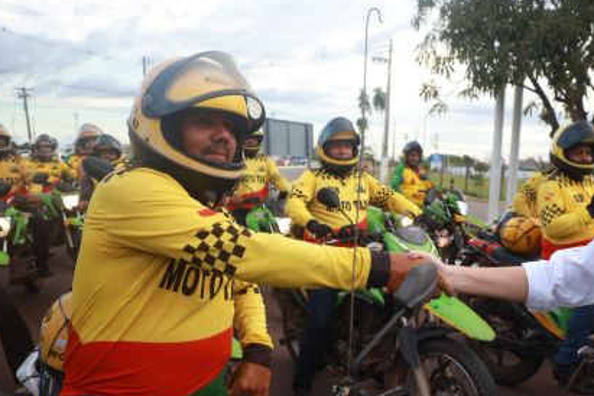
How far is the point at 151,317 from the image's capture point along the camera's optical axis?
6.48 ft

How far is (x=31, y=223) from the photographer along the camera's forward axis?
8071 millimetres

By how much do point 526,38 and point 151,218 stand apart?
8576mm

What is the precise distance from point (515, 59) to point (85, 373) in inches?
351

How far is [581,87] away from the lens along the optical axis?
29.0ft

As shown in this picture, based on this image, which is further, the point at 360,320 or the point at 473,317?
the point at 360,320

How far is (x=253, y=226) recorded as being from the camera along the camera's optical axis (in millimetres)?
6733

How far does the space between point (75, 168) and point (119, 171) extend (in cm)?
1058

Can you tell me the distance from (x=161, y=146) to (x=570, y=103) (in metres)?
8.90

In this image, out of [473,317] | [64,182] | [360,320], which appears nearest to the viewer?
[473,317]

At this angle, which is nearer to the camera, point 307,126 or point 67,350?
point 67,350

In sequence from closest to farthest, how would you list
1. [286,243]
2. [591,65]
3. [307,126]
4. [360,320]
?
1. [286,243]
2. [360,320]
3. [591,65]
4. [307,126]

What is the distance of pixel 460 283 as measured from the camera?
1873 millimetres

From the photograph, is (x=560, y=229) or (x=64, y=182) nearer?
(x=560, y=229)

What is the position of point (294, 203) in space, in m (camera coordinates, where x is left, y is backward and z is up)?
(0.01, -5.14, -0.06)

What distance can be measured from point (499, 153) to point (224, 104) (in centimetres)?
1144

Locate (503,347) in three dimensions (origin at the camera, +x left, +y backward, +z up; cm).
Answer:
(-166, -421, -120)

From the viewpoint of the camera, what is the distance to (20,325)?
14.2 ft

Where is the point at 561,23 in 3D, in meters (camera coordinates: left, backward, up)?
(-4.05, -8.42, 2.64)

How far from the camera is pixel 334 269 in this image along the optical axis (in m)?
1.74

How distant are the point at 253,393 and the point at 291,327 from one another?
2662 millimetres

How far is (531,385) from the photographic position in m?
4.43

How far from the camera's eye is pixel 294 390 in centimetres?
405
